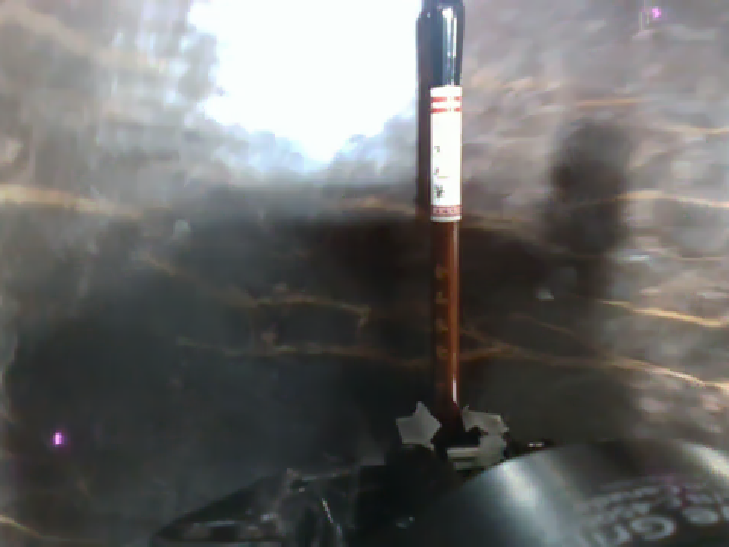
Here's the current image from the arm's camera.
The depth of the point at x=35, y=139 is 19.0 cm.
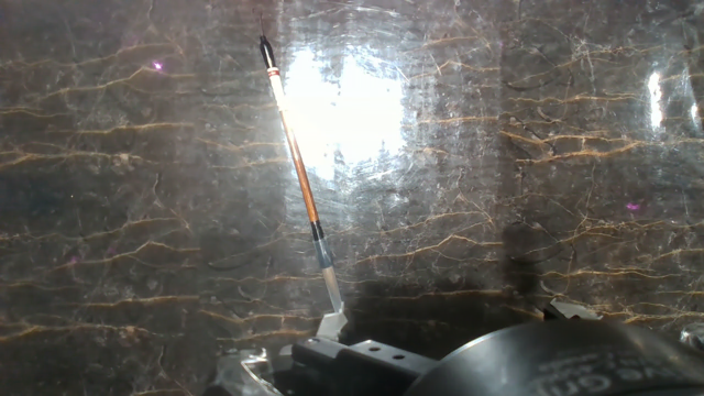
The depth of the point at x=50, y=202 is 42.5 cm.
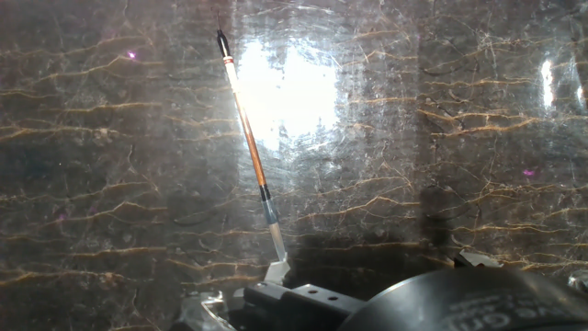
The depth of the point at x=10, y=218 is 42.7 cm.
